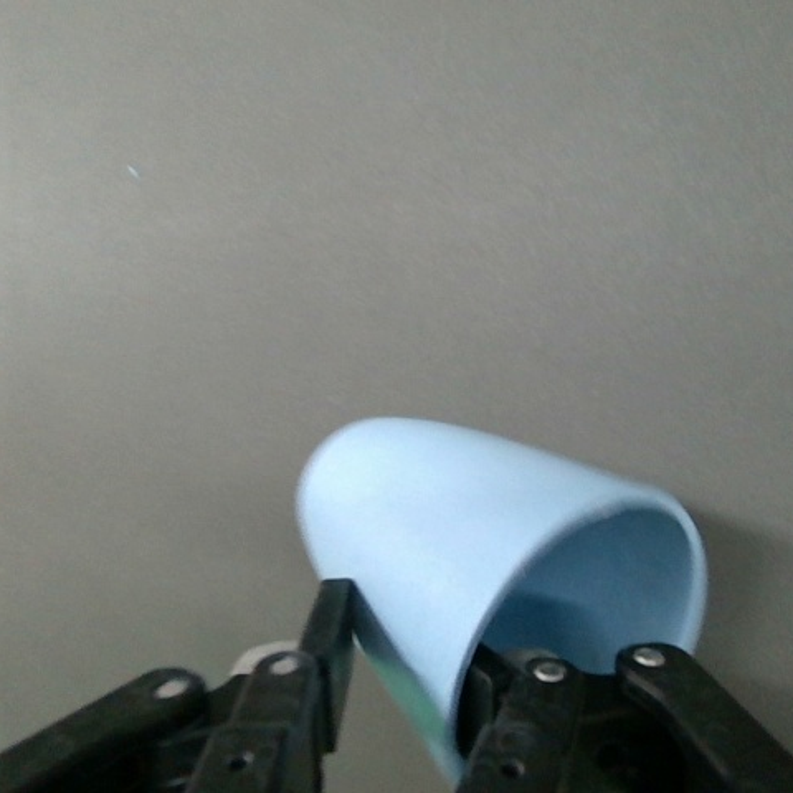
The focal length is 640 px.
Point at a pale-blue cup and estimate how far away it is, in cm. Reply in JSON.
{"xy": [471, 536], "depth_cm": 13.4}
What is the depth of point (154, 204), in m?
0.322
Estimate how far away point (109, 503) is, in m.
0.349
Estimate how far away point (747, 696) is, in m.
0.179
